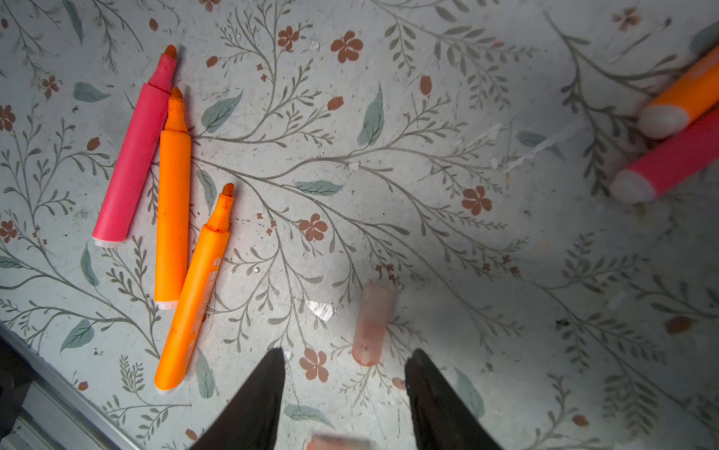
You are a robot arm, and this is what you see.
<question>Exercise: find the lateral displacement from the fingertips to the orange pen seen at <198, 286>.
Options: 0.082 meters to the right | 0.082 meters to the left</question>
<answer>0.082 meters to the left</answer>
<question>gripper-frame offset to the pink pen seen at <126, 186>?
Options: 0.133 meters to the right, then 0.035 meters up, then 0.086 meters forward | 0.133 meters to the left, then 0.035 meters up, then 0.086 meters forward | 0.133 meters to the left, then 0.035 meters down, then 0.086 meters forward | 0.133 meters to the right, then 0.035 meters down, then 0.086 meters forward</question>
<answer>0.133 meters to the left, then 0.035 meters up, then 0.086 meters forward</answer>
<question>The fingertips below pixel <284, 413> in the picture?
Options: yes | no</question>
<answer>no</answer>
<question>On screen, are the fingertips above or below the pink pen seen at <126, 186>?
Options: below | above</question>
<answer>below</answer>
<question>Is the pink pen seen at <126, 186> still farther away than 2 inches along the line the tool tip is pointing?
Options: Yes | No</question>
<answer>Yes</answer>
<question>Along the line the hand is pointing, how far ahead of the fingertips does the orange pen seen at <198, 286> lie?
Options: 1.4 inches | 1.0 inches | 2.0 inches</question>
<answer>2.0 inches</answer>
